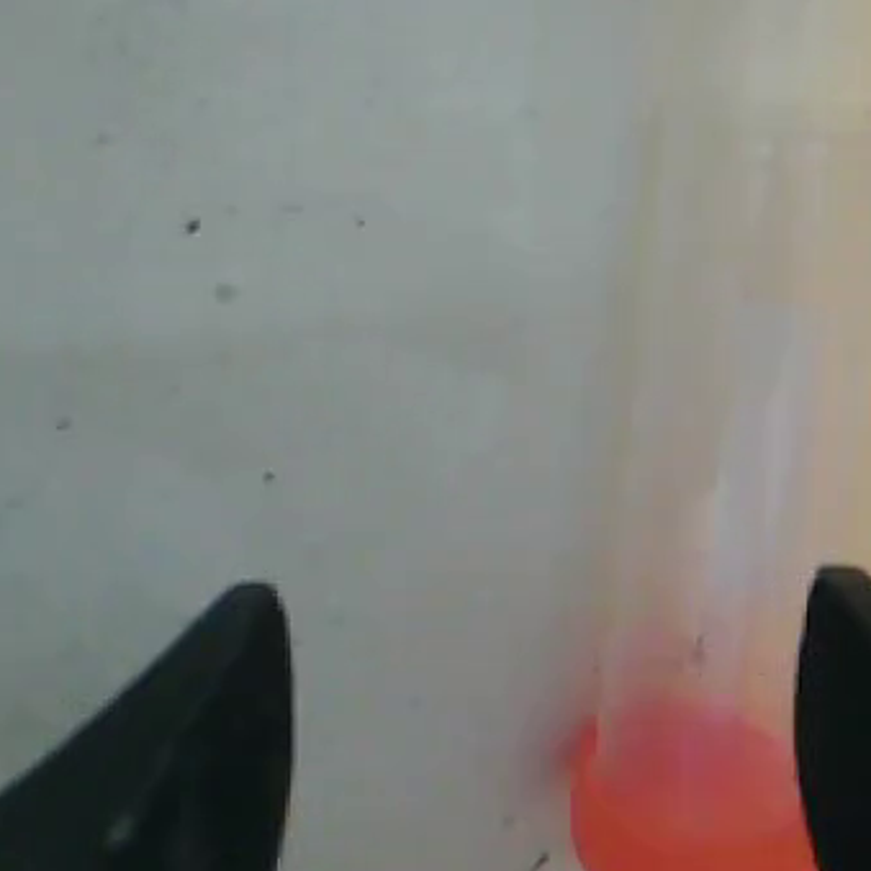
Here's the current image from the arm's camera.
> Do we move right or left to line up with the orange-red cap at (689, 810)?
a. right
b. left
a.
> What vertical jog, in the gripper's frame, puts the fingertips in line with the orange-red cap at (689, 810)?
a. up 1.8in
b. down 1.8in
b.
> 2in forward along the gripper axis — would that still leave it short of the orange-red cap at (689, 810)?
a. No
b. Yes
a.
